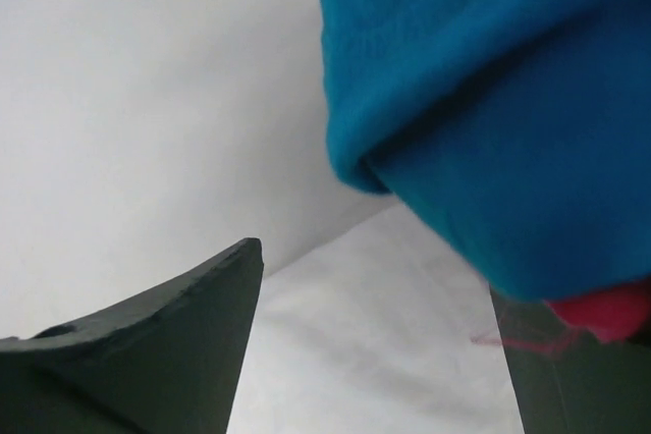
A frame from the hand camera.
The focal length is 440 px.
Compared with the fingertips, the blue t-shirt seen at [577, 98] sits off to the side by 3.2 cm right.
